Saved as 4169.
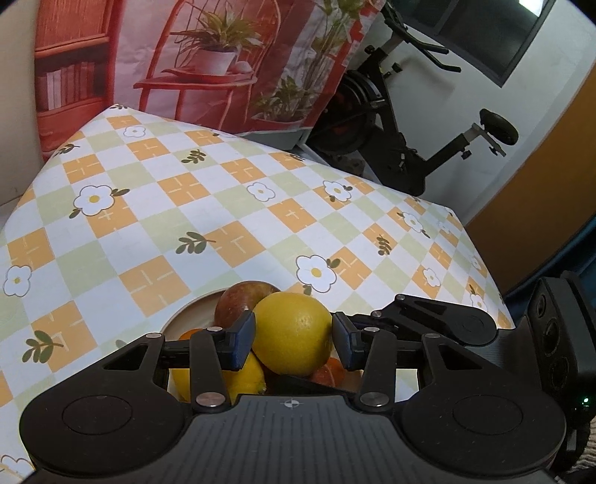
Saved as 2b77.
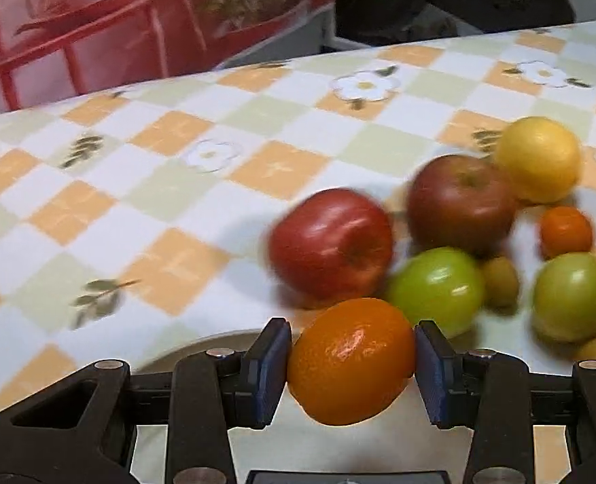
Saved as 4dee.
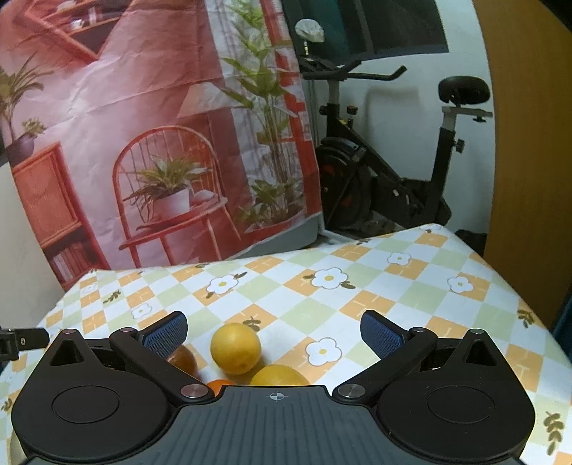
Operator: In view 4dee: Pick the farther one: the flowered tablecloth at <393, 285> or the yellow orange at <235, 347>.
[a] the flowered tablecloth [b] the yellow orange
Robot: a
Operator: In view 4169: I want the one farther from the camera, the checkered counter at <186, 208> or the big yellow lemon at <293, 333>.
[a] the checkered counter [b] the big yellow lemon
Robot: a
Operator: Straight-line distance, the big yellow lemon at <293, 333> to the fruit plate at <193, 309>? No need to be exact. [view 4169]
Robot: 5 inches
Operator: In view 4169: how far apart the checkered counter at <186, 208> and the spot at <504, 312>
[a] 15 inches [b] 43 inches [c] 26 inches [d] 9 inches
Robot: c
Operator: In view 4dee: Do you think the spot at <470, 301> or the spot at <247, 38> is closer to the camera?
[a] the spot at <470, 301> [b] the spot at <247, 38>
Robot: a
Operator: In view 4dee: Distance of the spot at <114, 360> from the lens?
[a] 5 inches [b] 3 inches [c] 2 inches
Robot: b
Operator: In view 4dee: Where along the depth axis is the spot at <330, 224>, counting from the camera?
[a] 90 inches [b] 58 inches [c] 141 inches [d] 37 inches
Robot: b
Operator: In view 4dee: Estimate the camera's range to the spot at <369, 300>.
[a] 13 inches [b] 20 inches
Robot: a
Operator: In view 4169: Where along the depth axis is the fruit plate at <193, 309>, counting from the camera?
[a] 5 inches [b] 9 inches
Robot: b
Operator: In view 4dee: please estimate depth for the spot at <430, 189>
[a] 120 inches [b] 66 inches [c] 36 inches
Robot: c
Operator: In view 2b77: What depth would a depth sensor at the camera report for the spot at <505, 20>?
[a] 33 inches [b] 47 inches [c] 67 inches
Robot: b
